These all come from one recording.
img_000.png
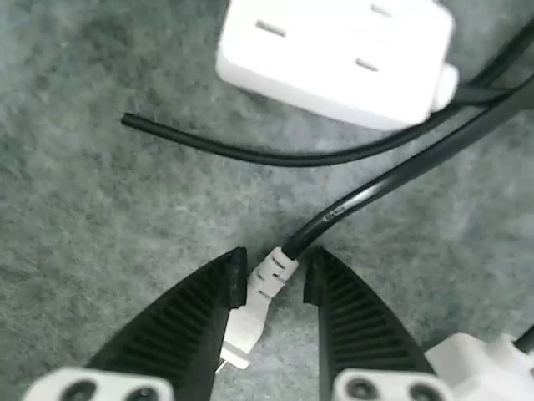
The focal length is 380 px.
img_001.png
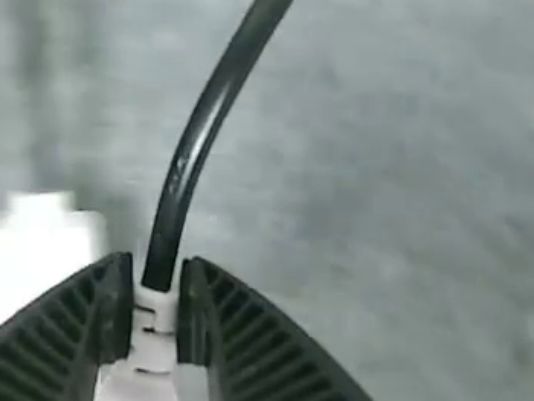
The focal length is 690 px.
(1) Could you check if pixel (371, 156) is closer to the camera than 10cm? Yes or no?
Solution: No
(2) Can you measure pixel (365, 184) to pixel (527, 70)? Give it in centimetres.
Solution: Around 6.0cm
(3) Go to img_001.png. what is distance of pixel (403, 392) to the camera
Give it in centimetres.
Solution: Around 22.4cm
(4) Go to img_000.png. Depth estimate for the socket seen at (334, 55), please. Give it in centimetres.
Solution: Around 9.3cm
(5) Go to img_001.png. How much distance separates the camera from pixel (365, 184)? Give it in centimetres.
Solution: Around 21.7cm
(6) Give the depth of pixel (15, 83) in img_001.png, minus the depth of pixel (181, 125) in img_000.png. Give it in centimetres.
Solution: 8.0cm
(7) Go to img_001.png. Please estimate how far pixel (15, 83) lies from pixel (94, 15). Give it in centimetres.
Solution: Around 3.1cm
